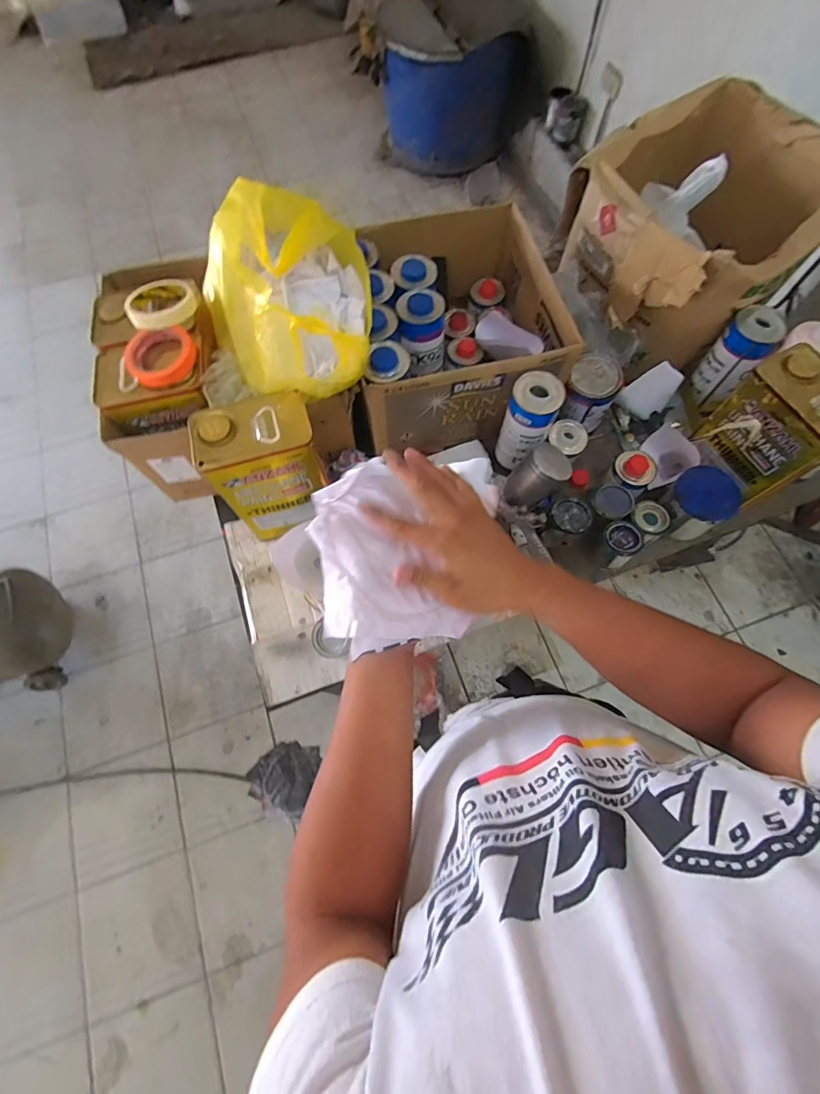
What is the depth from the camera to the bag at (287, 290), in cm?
65.0
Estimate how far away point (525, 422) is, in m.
0.76
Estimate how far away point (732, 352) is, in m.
0.78
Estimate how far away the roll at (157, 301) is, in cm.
68.8
